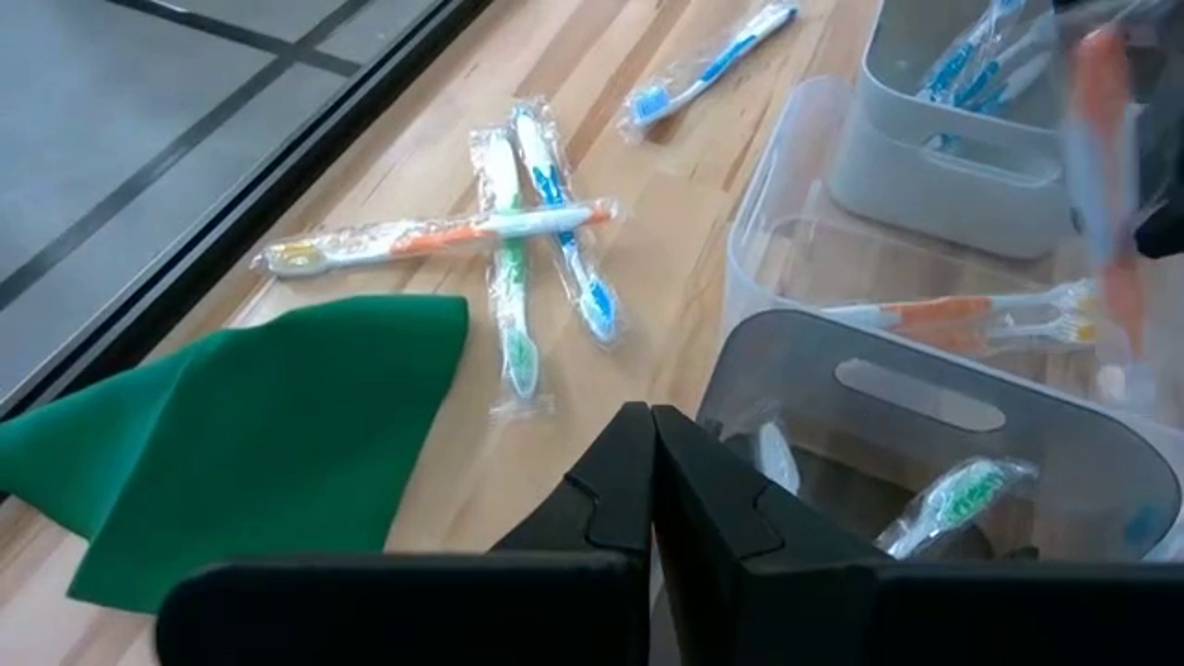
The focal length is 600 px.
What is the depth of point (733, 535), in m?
0.062
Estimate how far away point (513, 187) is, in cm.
34.5
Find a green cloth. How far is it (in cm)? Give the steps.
Location: (235, 452)
Endpoints: (43, 510), (441, 402)
Size in pixels = sqrt((441 - 43)^2 + (510 - 402)^2) = 412 px
Actual size: about 17.2 cm
Distance = focal length * actual size / size in pixels = 600 * 17.2 / 412 = 25.0 cm
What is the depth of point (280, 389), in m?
0.236
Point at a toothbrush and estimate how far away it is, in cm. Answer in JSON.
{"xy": [652, 104], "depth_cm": 37.8}
